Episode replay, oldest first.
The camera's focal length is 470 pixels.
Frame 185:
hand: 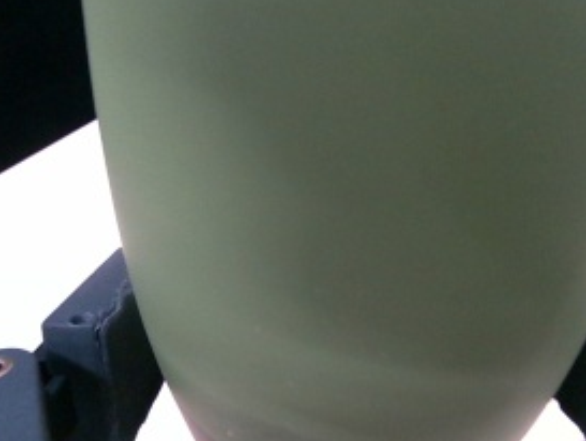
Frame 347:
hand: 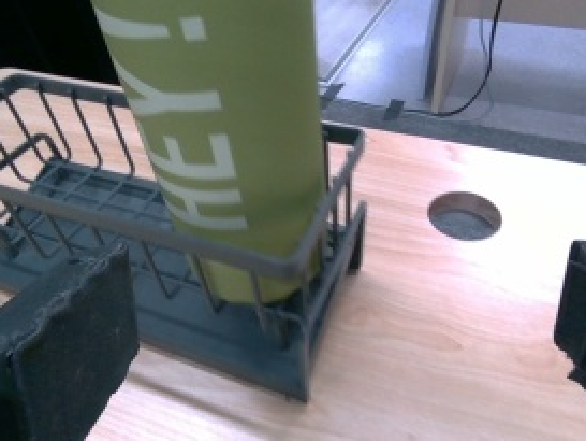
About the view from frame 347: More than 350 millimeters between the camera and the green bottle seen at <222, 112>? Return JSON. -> {"result": false}
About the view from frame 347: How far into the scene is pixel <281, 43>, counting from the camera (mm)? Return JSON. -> {"result_mm": 145}
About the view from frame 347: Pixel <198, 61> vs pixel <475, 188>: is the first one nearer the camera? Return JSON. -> {"result": true}
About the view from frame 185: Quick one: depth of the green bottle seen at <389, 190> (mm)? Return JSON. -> {"result_mm": 43}
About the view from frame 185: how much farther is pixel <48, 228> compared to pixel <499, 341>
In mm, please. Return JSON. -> {"result_mm": 323}
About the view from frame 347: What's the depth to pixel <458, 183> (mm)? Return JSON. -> {"result_mm": 344}
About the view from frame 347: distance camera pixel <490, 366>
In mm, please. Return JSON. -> {"result_mm": 238}
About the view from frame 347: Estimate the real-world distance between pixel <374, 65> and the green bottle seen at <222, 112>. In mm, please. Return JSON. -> {"result_mm": 1955}
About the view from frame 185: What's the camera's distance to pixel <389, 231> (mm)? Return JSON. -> {"result_mm": 45}
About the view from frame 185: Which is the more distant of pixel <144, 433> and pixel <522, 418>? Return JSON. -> {"result": "pixel <144, 433>"}
